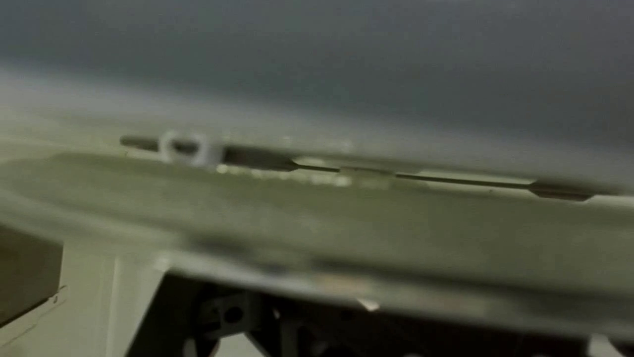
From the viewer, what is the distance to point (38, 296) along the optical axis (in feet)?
0.635

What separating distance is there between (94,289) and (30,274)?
75mm

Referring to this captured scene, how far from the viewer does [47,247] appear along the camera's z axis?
0.643 ft

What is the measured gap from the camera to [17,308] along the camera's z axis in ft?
0.582

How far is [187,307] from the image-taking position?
92mm

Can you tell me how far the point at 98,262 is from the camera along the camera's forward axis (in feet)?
0.839

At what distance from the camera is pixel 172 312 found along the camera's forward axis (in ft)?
0.297

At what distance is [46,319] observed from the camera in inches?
7.92

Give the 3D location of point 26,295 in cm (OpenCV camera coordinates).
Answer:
(-14.8, 5.8, 18.3)

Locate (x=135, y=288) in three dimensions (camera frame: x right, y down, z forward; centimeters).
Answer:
(-15.5, 9.2, 30.6)

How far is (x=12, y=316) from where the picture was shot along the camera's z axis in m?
0.175

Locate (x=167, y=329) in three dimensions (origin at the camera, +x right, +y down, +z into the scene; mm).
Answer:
(-35, 35, 85)

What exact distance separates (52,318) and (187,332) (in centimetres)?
17.8

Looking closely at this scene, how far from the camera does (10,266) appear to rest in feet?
0.558

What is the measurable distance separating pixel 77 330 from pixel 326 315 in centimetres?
22.8

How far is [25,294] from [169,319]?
5.81 inches
